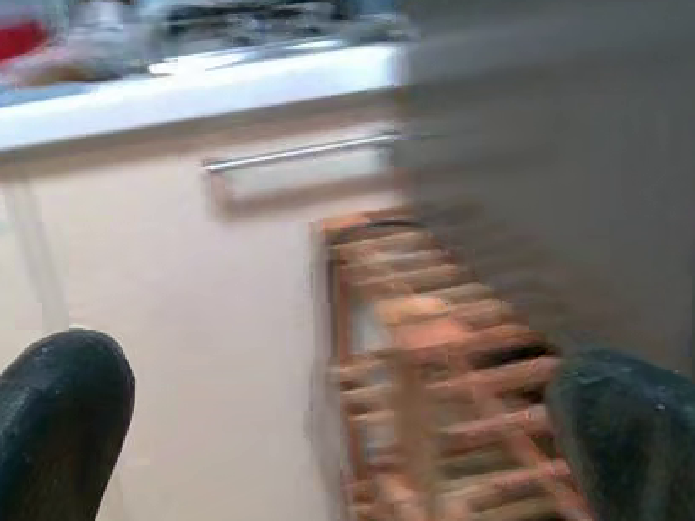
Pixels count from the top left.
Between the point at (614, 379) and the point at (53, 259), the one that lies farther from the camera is the point at (53, 259).
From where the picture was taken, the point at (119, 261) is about 71 cm away.
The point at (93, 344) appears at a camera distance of 9 cm.
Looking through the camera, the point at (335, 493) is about 93 cm away.
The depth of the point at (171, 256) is 73 cm.
